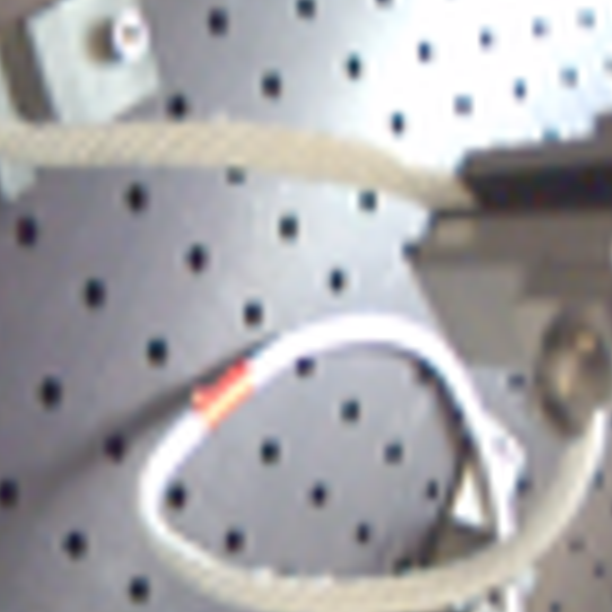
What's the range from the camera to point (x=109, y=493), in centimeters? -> ~25.9 centimeters
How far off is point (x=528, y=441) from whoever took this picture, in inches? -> ~14.7 inches
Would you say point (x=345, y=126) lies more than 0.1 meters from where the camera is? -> yes
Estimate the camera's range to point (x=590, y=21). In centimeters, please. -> ~38.8 centimeters
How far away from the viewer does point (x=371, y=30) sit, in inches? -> ~12.2 inches
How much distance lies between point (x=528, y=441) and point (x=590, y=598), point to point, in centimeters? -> ~8.6 centimeters
